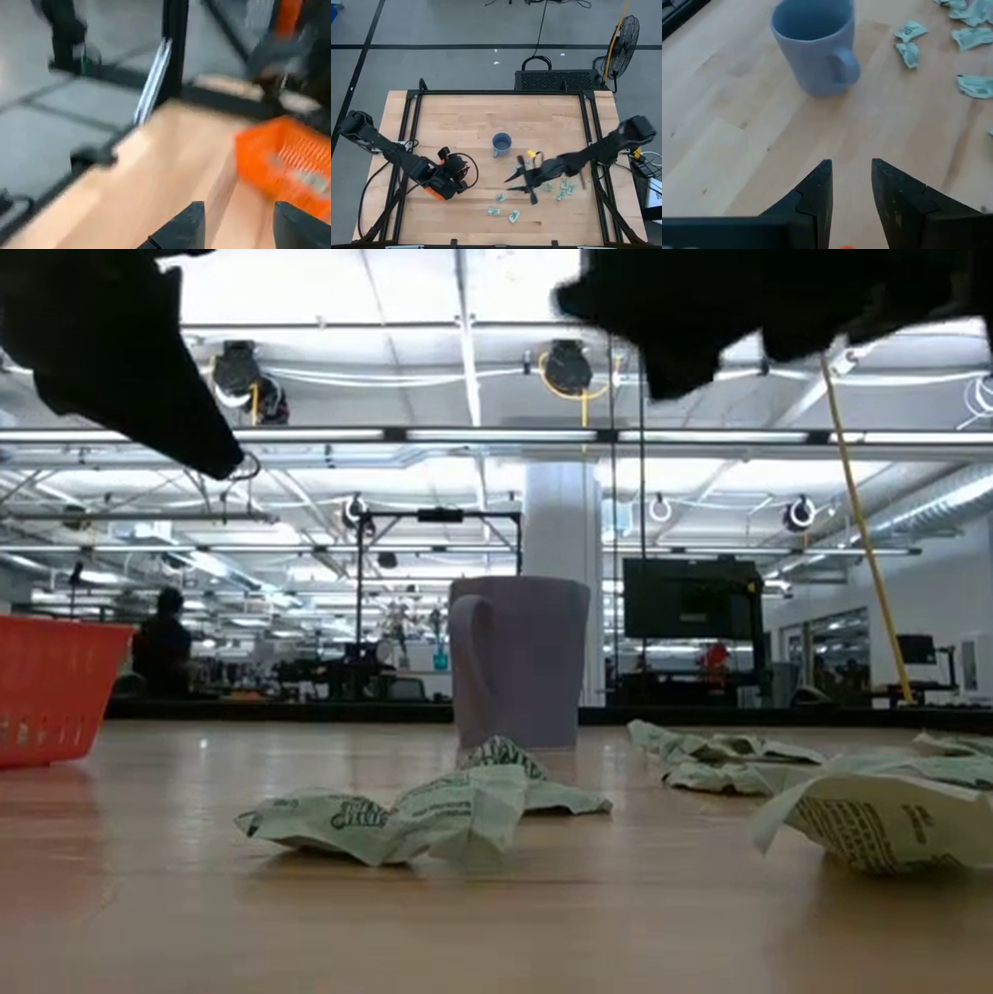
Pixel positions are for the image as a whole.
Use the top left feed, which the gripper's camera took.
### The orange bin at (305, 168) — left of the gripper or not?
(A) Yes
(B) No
B

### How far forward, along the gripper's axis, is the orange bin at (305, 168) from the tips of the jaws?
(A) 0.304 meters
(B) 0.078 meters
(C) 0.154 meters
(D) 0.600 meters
A

